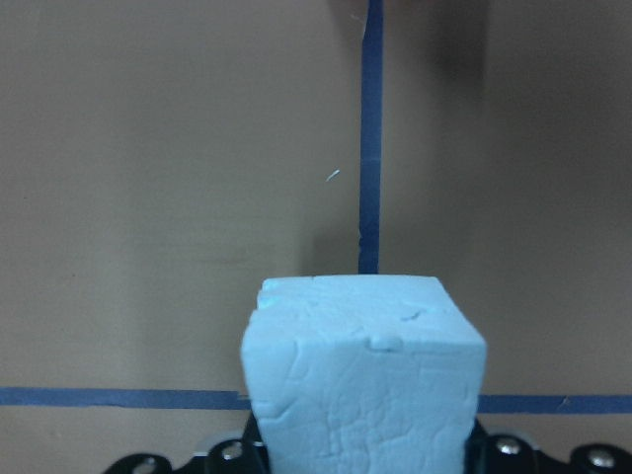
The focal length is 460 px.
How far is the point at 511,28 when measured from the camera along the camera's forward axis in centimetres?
21.2

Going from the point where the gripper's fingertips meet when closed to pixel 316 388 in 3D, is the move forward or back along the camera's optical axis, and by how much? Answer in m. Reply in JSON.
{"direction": "back", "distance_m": 0.040}

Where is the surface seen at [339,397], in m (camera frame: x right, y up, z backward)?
(0.005, -0.042, -0.121)

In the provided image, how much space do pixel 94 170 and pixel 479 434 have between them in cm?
20.1

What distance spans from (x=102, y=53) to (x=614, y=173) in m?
0.251

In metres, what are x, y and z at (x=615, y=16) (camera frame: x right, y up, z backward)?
(0.138, 0.103, -0.211)

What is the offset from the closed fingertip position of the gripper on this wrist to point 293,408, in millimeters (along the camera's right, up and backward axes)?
(-19, 13, 39)

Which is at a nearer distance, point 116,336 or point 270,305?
point 270,305

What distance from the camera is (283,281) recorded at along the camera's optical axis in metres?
0.157

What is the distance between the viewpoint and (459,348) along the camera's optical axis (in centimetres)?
11.9

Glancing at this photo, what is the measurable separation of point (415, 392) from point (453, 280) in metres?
0.114

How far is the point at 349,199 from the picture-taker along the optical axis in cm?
22.2

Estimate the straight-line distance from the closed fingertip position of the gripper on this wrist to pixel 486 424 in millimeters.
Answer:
109

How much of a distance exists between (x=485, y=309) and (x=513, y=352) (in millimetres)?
26

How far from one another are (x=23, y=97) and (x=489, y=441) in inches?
9.53

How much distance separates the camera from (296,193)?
0.728 ft

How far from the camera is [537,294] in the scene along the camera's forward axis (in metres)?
0.226

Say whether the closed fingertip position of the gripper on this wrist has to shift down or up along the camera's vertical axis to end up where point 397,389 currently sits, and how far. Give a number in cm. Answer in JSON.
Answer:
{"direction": "up", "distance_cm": 1.8}

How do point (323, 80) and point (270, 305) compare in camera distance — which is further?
point (323, 80)

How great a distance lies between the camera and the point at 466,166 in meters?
0.220

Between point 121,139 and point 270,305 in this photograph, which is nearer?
point 270,305

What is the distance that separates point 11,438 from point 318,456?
213 mm

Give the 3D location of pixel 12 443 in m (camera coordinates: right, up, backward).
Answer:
(-0.160, -0.107, -0.238)

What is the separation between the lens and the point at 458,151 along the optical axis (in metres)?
0.219

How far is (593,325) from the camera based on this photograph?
22.7 cm
